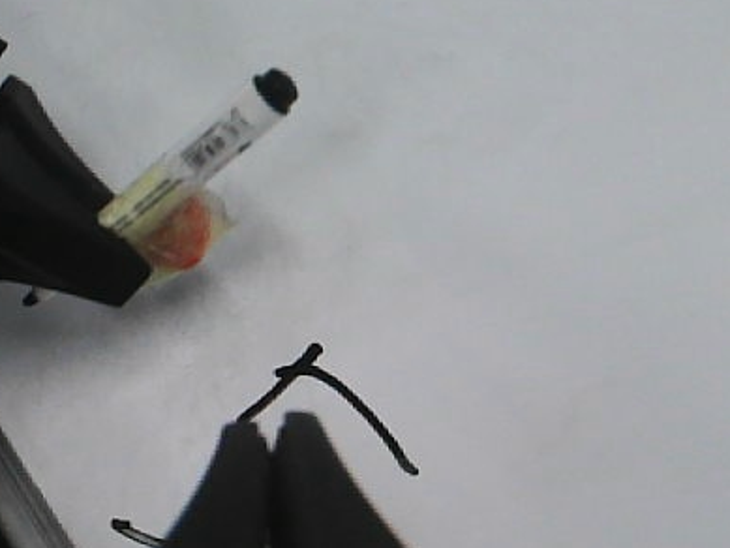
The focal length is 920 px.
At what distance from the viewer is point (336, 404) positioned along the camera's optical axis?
32.6cm

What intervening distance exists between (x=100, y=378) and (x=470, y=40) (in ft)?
0.645

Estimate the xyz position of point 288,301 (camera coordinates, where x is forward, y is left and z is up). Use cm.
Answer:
(34.6, 2.9, -1.0)

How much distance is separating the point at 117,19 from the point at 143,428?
0.197 meters

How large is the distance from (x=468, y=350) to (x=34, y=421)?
180mm

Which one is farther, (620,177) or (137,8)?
(137,8)

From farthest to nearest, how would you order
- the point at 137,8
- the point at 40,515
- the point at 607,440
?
1. the point at 137,8
2. the point at 40,515
3. the point at 607,440

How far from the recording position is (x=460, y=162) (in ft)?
1.110

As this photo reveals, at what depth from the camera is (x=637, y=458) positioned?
0.287m

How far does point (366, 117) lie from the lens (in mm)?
359

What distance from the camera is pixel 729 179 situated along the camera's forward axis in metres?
0.304

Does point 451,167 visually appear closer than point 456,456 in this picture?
No

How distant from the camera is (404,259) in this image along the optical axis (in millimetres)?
334

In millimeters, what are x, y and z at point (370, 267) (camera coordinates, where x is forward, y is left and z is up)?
(338, -2, 2)

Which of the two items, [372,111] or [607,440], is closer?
[607,440]

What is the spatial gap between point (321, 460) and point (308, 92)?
29.0 cm

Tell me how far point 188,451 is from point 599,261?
161 mm

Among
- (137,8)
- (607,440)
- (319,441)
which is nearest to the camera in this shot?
(319,441)

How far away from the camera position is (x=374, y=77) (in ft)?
1.193

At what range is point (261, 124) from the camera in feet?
0.992

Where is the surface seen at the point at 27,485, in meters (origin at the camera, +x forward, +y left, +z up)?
(0.358, 0.133, -0.084)

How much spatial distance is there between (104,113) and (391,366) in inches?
7.29

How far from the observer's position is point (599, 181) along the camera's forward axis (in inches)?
12.51
